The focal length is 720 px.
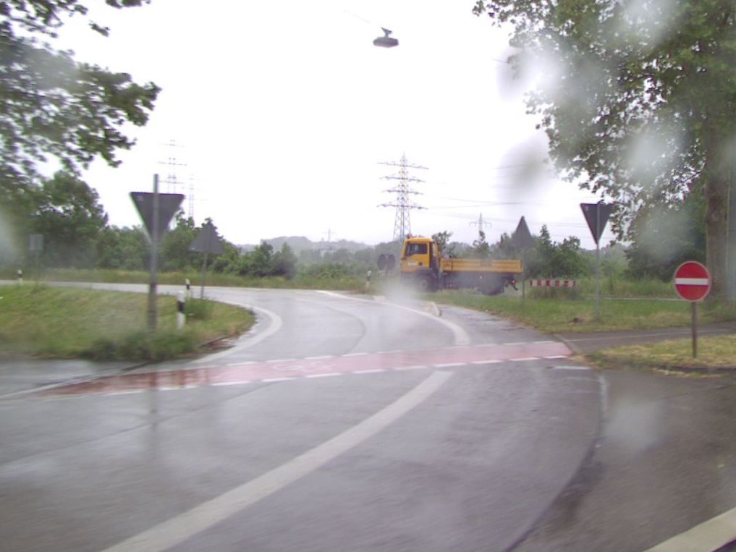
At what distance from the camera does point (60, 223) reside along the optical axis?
56.3 m

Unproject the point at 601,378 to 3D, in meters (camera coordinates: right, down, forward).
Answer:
(3.60, 1.52, 10.93)

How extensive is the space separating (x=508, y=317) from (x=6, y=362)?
42.4 feet

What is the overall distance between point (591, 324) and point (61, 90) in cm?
1268

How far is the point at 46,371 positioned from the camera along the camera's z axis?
11.6m

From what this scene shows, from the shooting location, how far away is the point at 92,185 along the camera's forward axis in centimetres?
5885

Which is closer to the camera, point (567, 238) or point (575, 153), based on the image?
point (575, 153)

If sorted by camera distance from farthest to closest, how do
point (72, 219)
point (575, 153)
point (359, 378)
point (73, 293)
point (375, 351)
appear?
point (72, 219) → point (73, 293) → point (575, 153) → point (375, 351) → point (359, 378)

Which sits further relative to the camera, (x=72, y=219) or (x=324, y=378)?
(x=72, y=219)

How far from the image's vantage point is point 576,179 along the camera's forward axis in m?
19.9

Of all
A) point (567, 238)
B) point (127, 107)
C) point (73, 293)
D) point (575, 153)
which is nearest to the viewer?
point (127, 107)

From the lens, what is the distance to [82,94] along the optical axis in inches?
598

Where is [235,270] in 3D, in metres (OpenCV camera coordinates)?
(-9.14, -0.35, 50.58)

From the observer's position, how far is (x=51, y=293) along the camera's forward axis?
3902 centimetres

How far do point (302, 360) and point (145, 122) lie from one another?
709 centimetres

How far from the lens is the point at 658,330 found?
1611 centimetres

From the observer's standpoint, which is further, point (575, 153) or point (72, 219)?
point (72, 219)

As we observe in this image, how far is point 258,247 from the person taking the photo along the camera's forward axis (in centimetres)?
5027

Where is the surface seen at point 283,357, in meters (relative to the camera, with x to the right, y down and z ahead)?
(-1.47, 1.38, 12.73)

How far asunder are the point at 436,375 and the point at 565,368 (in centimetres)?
196

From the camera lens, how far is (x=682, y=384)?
8934 mm

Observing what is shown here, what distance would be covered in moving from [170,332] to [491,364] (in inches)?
264

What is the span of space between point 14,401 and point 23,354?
180 inches
